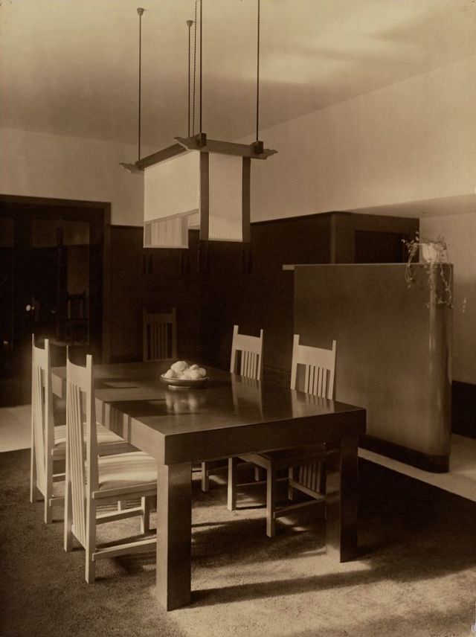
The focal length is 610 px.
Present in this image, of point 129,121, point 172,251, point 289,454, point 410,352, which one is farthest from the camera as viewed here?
point 172,251

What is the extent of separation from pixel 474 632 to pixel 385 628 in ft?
1.24

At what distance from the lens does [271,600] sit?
2.63 meters

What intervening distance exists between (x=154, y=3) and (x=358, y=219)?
276 cm

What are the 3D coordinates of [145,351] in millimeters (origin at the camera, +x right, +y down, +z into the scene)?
(-1052, 376, 6973)

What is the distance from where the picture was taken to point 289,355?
6.01 meters

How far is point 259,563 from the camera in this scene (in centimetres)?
298

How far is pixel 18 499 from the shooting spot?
150 inches

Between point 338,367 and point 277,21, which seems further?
point 338,367

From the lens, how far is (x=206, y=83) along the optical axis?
16.0 ft

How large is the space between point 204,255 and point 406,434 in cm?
227

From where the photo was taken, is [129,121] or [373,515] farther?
[129,121]

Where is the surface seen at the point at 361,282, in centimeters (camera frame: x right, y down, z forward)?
(101, -30, 504)

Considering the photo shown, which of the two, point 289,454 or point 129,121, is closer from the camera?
point 289,454

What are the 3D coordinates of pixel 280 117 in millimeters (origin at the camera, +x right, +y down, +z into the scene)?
(420, -1967, 6023)

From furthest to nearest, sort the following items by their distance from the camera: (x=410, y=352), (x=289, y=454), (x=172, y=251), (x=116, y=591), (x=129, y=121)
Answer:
(x=172, y=251), (x=129, y=121), (x=410, y=352), (x=289, y=454), (x=116, y=591)

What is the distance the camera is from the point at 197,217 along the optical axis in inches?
186

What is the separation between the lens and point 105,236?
7.13 m

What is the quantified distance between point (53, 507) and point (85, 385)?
1.29m

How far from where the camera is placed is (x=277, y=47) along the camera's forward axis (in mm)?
4184

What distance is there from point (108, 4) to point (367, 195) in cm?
262

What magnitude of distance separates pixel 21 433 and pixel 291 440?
3490 mm

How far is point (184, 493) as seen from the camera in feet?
8.48
